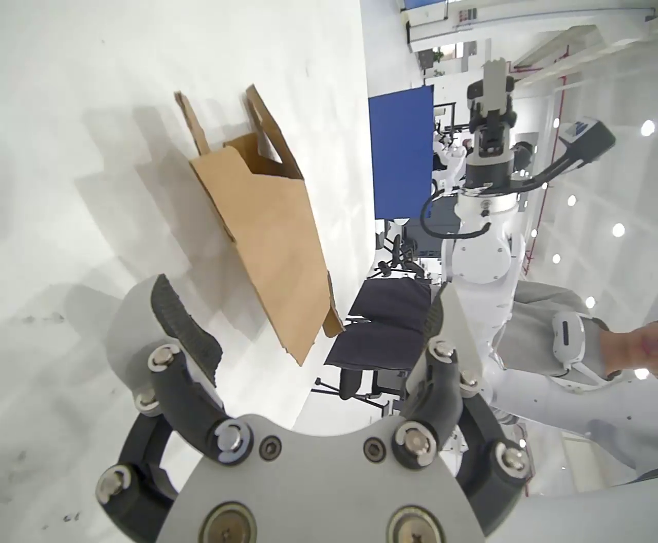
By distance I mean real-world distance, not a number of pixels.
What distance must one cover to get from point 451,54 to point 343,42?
7.343 metres

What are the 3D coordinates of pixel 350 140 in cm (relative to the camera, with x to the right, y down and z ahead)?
(5.3, -23.5, 41.8)

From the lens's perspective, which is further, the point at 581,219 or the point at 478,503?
the point at 581,219

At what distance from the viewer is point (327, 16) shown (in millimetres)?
306

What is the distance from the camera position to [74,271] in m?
0.098

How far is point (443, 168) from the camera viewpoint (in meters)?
2.132

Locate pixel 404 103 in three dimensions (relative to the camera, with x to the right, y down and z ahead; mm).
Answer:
(402, -829, 1141)

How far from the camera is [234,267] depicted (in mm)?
185

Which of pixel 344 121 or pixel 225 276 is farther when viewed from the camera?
pixel 344 121

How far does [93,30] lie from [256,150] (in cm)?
11.2

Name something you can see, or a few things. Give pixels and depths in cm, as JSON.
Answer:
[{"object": "carton", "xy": [267, 231], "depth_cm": 14.0}]

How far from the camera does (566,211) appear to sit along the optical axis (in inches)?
205.28

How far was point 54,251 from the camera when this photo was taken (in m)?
0.091

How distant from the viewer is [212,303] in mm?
168

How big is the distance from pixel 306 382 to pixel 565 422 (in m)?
0.455

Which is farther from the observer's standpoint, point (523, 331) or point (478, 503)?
point (523, 331)

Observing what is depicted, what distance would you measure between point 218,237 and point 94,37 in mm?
113

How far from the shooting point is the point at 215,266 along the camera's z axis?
16.9 cm
